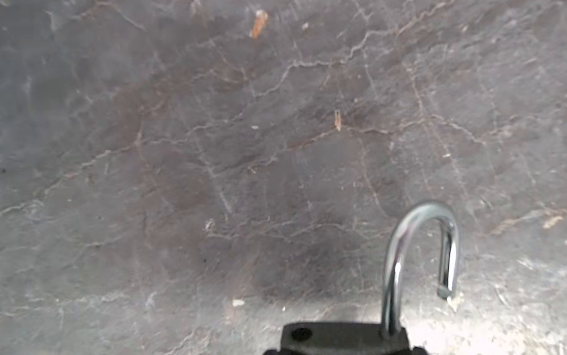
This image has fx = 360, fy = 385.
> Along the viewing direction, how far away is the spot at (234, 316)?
13.6 centimetres.
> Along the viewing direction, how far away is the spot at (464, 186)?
11.7 centimetres.
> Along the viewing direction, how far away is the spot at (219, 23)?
12.4 centimetres.
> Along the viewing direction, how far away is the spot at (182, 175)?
13.2 centimetres.
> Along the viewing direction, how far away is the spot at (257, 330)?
13.5 centimetres.
